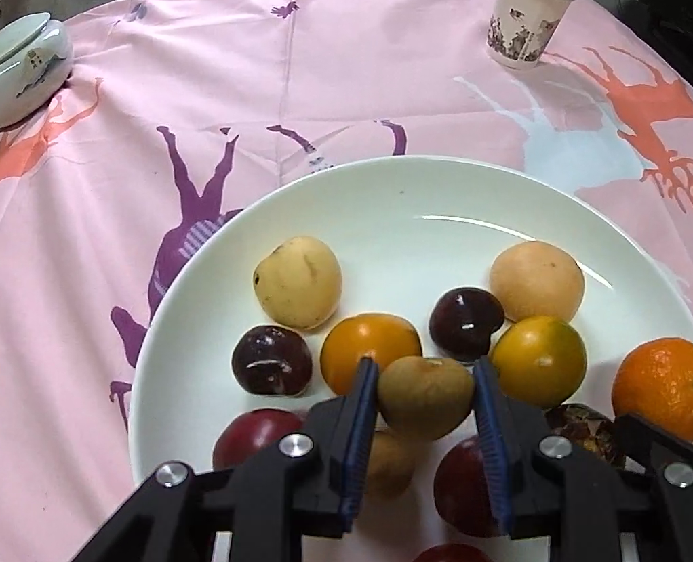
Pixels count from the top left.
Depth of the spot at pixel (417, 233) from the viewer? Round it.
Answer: roughly 21 centimeters
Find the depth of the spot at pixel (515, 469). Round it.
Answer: roughly 7 centimeters
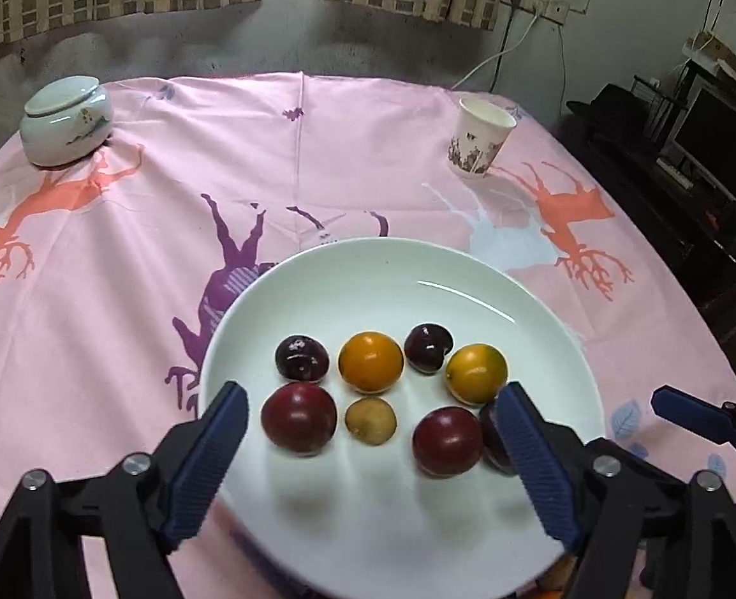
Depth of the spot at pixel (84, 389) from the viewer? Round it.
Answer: roughly 21 centimeters
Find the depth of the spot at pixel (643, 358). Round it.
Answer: roughly 30 centimeters
